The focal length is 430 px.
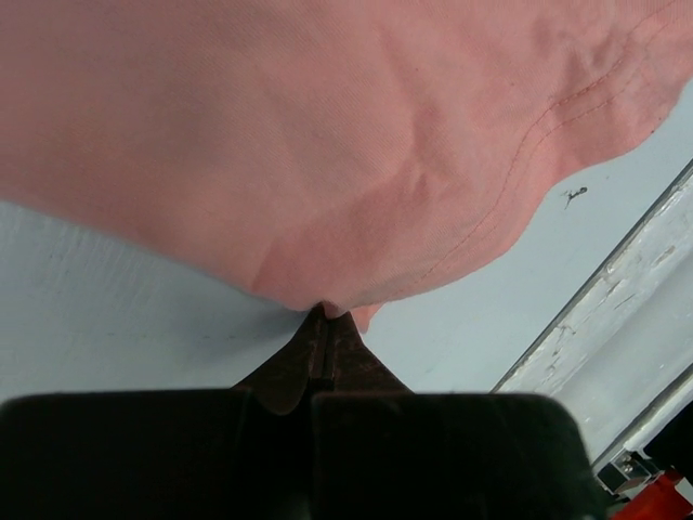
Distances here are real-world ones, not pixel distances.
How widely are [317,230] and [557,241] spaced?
0.132 metres

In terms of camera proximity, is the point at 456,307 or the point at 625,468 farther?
the point at 625,468

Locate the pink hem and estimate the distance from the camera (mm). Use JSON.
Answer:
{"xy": [347, 163], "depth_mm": 114}

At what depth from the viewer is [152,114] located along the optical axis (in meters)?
0.088

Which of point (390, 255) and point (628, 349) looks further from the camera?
point (628, 349)

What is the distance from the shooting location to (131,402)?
3.4 centimetres

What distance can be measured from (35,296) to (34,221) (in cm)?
2.0

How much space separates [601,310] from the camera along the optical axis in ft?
0.872

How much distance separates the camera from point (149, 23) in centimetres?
7.9

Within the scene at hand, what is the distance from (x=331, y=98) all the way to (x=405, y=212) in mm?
43

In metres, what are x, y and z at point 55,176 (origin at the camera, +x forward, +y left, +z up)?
(0.086, 0.061, 0.019)

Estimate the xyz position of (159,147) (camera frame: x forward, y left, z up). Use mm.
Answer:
(92, 41, 26)

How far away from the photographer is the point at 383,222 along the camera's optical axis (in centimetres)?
12.8

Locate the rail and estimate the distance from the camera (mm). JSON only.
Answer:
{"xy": [611, 309], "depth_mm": 272}

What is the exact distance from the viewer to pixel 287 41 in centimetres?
9.0

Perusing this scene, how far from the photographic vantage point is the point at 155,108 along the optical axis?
0.087 m

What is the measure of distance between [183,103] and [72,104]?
20 millimetres

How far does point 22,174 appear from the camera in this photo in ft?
0.275
